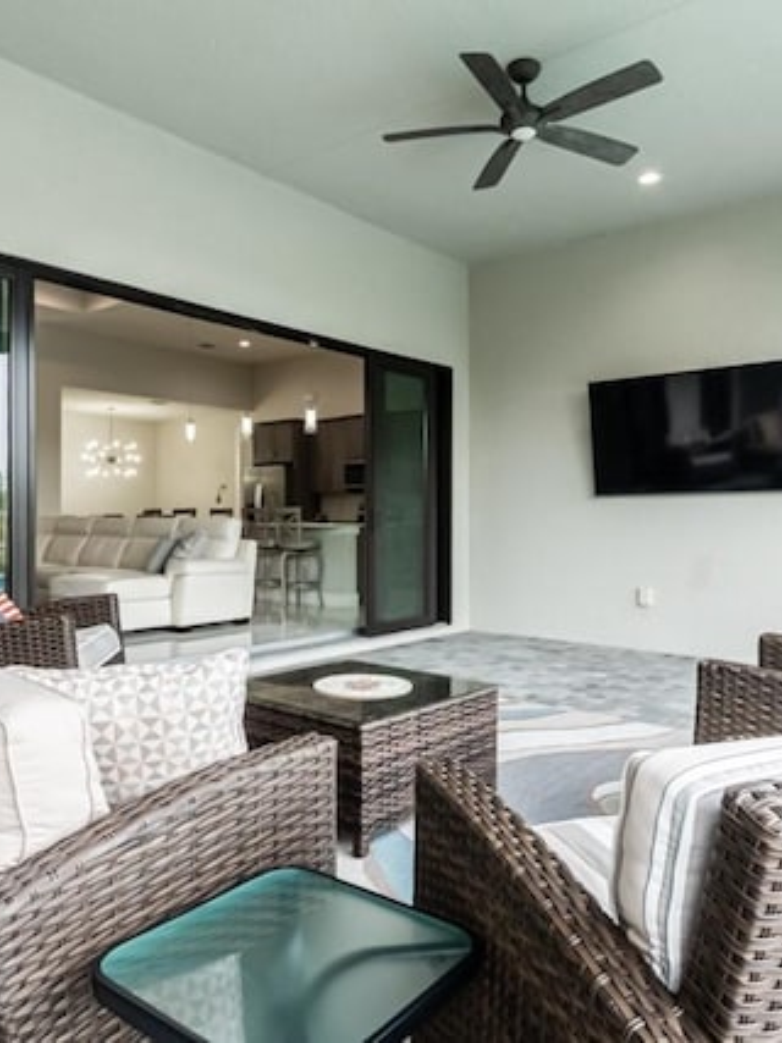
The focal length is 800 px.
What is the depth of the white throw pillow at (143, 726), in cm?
126.8
